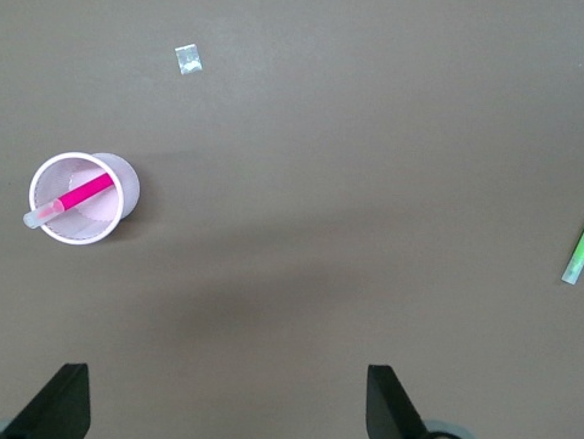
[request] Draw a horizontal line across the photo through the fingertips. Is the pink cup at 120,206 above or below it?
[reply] Above
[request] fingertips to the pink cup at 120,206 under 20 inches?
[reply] Yep
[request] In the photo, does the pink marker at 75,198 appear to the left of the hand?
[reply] Yep
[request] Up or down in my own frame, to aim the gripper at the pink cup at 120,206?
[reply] Up
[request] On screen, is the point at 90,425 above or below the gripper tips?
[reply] Below
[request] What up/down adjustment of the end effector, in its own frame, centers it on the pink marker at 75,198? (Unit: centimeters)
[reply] Up: 3.4 centimeters
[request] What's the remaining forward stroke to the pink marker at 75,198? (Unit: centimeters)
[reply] 30.8 centimeters
